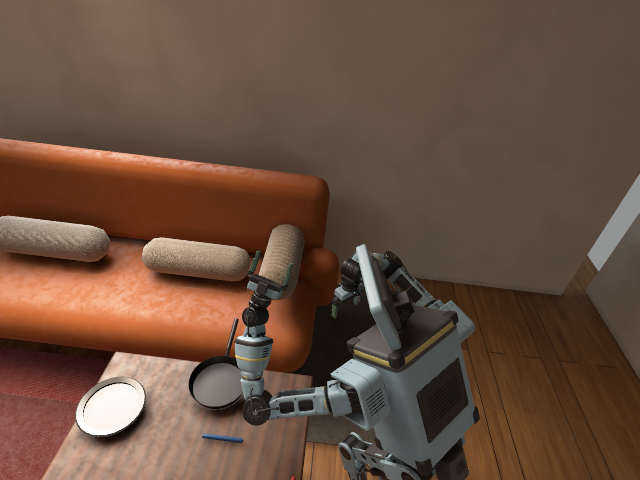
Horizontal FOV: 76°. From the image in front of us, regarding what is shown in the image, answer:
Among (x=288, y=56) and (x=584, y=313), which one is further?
(x=584, y=313)

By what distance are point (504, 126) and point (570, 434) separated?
194.4 centimetres

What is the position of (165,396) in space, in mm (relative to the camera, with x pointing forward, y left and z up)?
(1582, 602, -610)

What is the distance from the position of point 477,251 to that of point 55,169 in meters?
2.978

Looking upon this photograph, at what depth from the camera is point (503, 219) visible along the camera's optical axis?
9.960 ft

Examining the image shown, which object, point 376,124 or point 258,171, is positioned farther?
point 376,124

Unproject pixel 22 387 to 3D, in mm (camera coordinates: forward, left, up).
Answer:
(2372, 1738, -862)

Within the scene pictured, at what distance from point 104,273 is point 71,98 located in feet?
4.094

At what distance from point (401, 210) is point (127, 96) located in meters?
2.063

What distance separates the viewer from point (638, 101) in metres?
2.453

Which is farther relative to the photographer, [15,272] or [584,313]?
[584,313]

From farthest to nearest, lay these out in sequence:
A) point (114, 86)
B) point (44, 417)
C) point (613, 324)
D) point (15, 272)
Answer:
1. point (613, 324)
2. point (114, 86)
3. point (15, 272)
4. point (44, 417)

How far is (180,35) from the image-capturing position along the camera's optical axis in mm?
2441

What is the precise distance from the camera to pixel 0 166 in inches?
94.59

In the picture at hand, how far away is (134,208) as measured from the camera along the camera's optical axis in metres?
2.509

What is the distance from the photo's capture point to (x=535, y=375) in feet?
9.120

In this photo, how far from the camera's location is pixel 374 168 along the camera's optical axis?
2869 millimetres

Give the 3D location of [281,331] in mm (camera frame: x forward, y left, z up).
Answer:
(2238, 212, -504)

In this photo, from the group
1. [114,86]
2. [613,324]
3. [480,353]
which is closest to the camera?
[114,86]

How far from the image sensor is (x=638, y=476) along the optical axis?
2300 mm

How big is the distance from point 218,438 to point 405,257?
2.231 metres

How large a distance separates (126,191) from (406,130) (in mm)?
1802

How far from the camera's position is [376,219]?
3.131 meters
